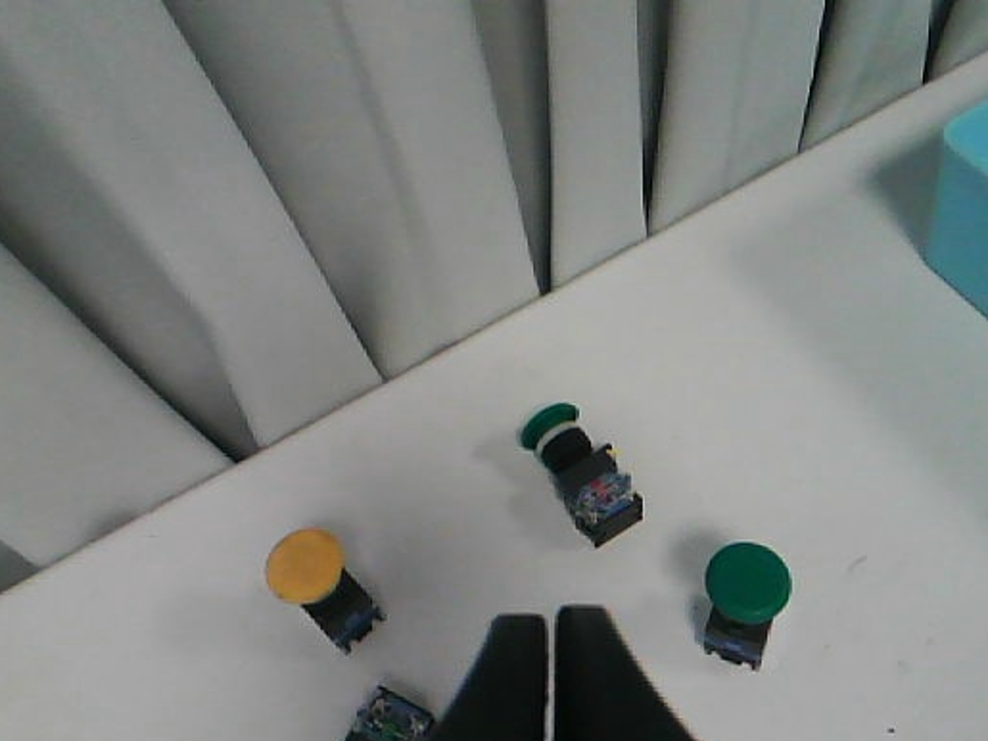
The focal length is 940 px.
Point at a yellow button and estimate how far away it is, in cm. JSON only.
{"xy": [304, 565], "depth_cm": 45.2}
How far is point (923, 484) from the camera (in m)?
0.521
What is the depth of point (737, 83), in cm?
54.7
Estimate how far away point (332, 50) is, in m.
0.392
